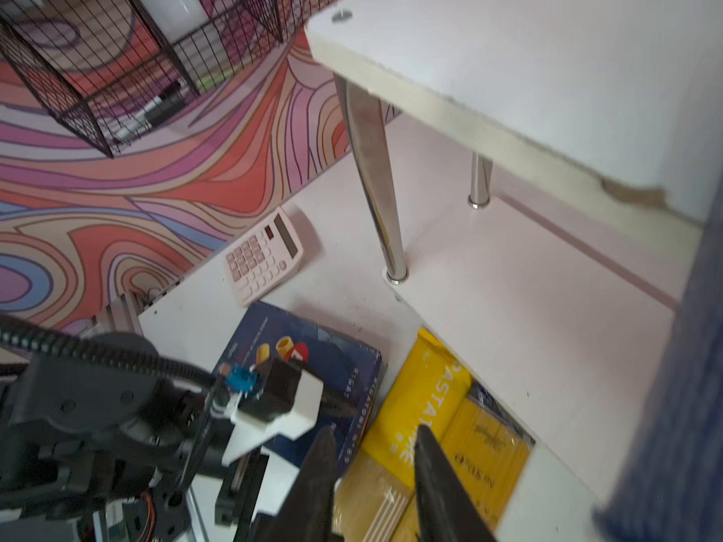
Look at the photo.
<question>Now find how far the surface at (349, 238) is from the surface at (461, 496).
A: 1033mm
B: 2195mm
C: 229mm
D: 486mm</question>
<answer>D</answer>
<question>please estimate depth for the surface at (308, 292)
A: 507mm
B: 294mm</question>
<answer>A</answer>
<question>Which object lies further away from the lens, the surface at (289, 77) or the surface at (317, 355)?
A: the surface at (317, 355)
B: the surface at (289, 77)</question>
<answer>B</answer>
<question>Would you say the surface at (637, 19) is behind the surface at (349, 238), depth-wise, from the camera's view?
A: Yes
B: No</question>
<answer>B</answer>
<question>Where along the depth axis is the surface at (461, 496), counting from the camera?
A: 116mm
B: 65mm</question>
<answer>B</answer>
